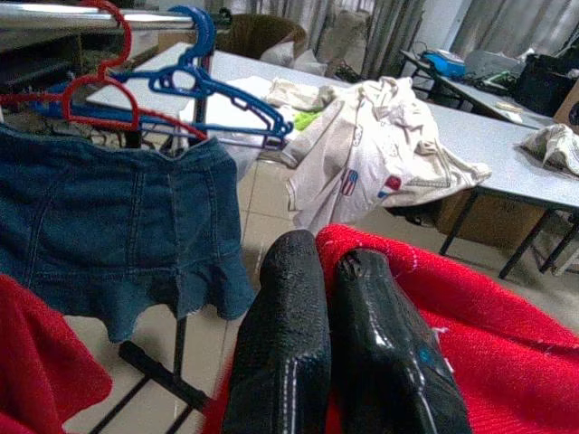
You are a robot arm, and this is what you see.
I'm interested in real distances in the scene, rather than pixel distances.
The Euclidean distance from the spot at pixel [98, 231] to the spot at pixel [100, 163] measures 0.092 meters.
The spot at pixel [25, 218] has a depth from the camera of 0.429 meters.
From the look of it, the spot at pixel [198, 23] is 0.462 meters from the camera.
Along the camera's viewing axis, the spot at pixel [172, 82] is 0.497 meters out.
Seen from the camera, the spot at pixel [158, 181] lies at a depth of 0.461 meters.
